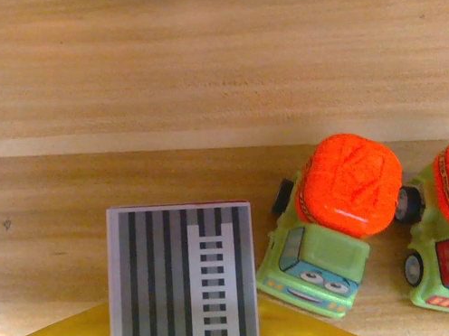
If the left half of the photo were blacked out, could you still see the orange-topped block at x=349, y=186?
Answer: yes
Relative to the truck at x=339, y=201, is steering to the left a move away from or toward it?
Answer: away from
